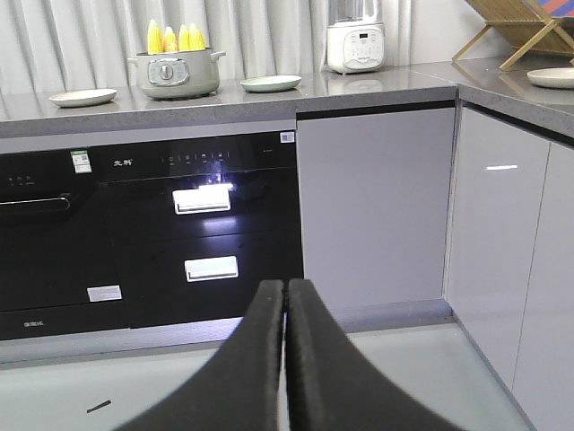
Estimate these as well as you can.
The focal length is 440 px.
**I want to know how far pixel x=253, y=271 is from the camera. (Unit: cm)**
Maybe 145.8 centimetres.

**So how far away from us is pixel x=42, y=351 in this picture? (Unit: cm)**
Its depth is about 153.5 centimetres.

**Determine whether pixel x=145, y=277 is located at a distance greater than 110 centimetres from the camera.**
Yes.

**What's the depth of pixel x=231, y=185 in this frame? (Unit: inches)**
That's 52.6 inches.

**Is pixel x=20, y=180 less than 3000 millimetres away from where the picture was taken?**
Yes.

